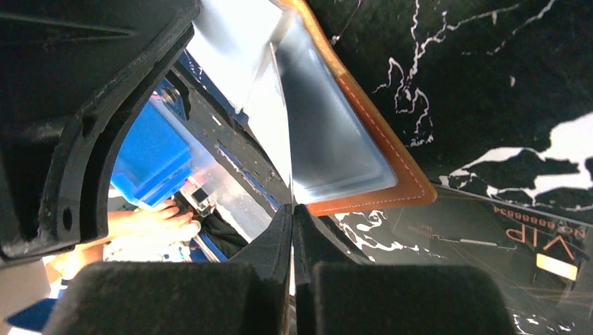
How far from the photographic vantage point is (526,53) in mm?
69

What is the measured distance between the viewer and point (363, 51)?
0.102 m

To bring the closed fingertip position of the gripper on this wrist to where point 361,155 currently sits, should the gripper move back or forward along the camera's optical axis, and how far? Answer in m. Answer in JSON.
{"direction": "back", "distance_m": 0.024}

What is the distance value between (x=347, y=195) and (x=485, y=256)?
0.066 metres

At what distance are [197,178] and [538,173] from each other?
628 millimetres

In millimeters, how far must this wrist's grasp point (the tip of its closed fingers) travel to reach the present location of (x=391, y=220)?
58

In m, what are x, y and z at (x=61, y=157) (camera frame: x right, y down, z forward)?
(-0.075, -0.004, 0.096)

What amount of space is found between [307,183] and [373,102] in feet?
0.219

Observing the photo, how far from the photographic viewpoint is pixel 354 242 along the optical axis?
0.237m

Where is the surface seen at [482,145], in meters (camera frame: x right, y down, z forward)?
(0.058, -0.008, 0.095)

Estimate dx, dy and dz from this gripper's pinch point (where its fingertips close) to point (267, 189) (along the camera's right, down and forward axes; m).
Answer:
(-0.029, 0.001, 0.165)

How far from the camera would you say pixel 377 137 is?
0.369ft

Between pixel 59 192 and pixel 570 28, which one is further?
pixel 59 192

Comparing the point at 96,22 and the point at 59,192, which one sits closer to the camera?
the point at 59,192

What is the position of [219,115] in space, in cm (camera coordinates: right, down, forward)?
(-7.0, -5.0, 27.3)

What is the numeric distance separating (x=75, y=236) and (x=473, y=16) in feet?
0.450

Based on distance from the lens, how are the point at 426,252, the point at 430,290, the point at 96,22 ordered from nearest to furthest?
the point at 430,290 → the point at 96,22 → the point at 426,252

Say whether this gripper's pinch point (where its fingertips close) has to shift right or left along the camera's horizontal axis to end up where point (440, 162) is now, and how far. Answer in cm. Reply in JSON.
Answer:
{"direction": "right", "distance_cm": 5.5}

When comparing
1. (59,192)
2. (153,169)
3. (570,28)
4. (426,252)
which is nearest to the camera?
(570,28)

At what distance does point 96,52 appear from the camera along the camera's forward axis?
115mm

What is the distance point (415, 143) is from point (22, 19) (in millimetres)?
143

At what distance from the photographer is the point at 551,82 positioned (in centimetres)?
7.0

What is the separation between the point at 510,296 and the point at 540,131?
9.5 centimetres

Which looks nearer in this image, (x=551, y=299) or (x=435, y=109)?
(x=435, y=109)

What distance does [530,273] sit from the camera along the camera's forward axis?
0.118m

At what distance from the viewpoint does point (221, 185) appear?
0.498 m

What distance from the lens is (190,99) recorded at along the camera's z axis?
297 mm
